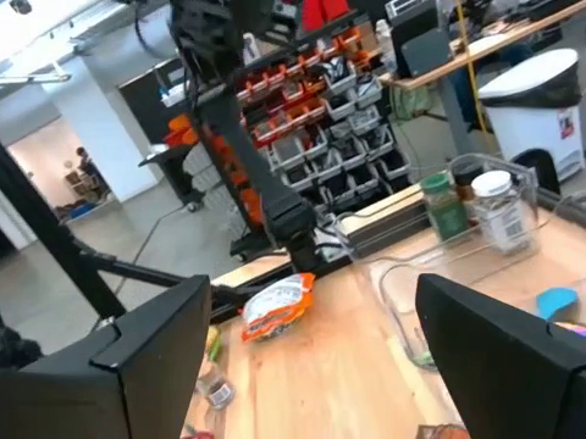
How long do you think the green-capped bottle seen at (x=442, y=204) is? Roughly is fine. It's about 99 mm long.
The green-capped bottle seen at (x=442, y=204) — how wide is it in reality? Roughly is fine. Looks like 46 mm.
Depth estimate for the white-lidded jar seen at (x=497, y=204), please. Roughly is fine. 508 mm.
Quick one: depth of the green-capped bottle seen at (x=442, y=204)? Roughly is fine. Around 582 mm.
